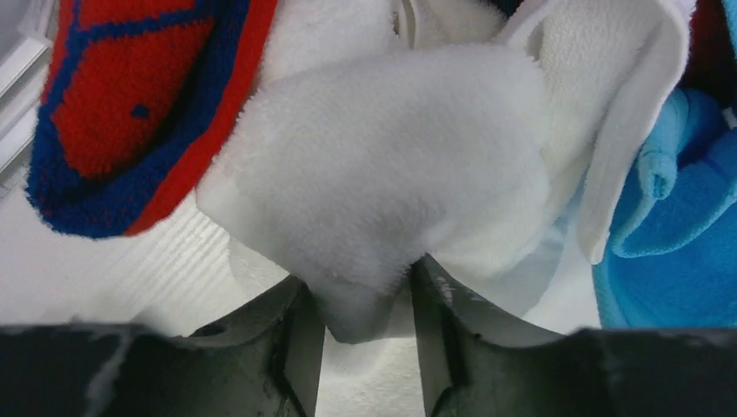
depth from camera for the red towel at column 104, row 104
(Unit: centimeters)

9.0

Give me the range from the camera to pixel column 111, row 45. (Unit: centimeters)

8.6

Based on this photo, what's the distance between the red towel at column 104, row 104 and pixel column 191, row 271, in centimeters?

10.9

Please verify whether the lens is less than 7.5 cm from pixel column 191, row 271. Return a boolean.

False

